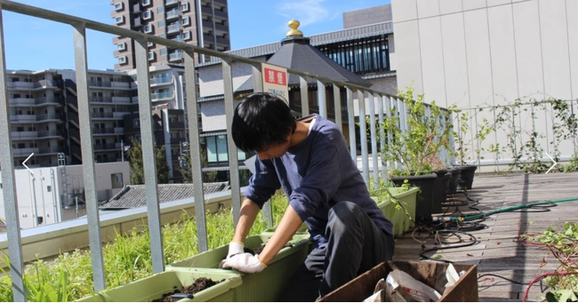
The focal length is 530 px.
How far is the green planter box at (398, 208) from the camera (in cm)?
320.9
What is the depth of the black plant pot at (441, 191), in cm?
417.2
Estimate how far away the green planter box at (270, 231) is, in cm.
203.1
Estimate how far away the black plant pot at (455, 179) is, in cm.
523.4
